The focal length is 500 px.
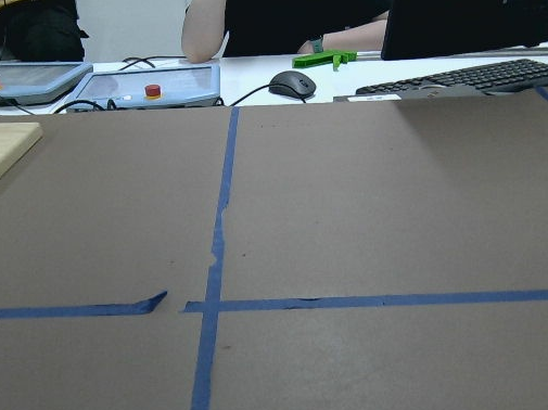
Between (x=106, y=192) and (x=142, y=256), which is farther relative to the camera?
(x=106, y=192)

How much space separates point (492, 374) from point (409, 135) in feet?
1.139

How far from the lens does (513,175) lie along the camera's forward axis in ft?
1.600

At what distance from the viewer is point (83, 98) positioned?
0.970 meters

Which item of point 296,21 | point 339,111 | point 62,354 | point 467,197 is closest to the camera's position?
point 62,354

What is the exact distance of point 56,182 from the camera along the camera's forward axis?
495 mm

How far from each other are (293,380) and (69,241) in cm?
22.9

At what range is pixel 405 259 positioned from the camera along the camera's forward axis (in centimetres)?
37.4

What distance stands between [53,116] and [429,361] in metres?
0.572

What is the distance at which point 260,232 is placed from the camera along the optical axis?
41.0 cm

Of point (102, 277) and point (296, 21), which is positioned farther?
point (296, 21)

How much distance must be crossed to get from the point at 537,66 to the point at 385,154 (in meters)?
0.746

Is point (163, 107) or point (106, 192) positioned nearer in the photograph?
point (106, 192)

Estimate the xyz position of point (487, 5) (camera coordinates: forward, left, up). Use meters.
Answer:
(0.723, -0.299, 0.279)

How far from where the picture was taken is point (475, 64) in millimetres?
1174

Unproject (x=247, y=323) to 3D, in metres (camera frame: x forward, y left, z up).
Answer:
(0.317, 0.017, -0.076)

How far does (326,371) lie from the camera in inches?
11.13

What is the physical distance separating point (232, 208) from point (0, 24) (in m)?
1.493

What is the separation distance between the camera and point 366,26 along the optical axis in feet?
4.255

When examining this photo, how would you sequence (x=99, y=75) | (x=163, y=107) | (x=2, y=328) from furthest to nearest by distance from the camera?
1. (x=99, y=75)
2. (x=163, y=107)
3. (x=2, y=328)

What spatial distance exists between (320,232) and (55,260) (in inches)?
8.23

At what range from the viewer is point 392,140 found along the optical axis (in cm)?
56.7

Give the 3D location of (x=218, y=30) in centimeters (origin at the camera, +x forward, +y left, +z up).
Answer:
(125.1, 13.7, 43.0)
